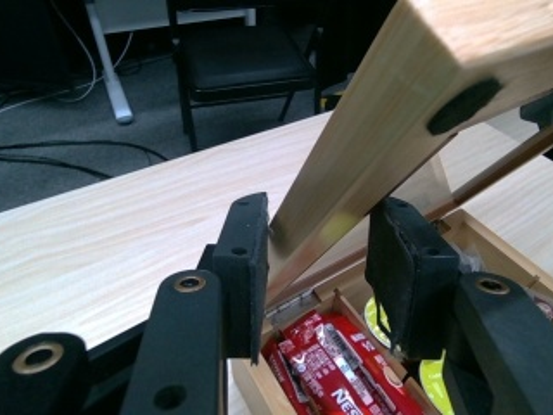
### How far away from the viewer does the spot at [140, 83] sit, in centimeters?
around 191.8 cm

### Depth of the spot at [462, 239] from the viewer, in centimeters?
around 31.9 cm

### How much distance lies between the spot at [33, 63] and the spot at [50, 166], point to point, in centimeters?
around 45.9 cm

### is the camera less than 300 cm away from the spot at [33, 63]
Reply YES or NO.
YES

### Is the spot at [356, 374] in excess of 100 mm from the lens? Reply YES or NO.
YES

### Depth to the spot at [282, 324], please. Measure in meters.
around 0.247 m

